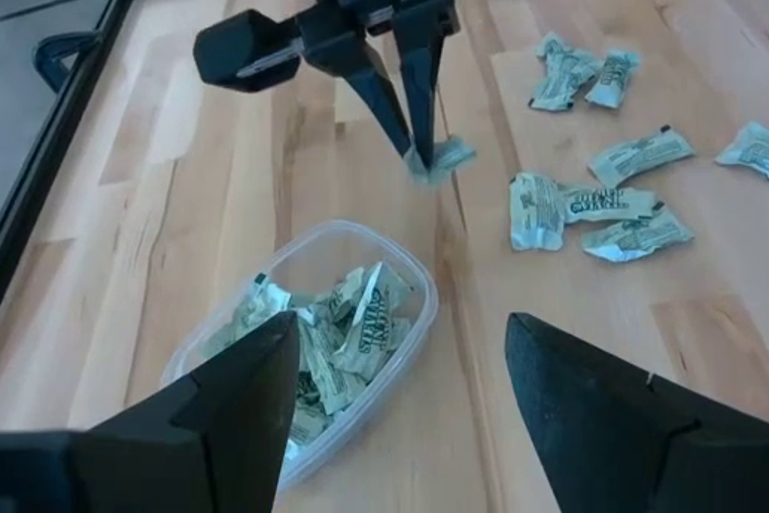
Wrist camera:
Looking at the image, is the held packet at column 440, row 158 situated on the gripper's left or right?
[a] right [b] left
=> [a]
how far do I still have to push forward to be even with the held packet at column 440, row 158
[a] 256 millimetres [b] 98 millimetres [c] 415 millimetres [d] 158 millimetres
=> [d]
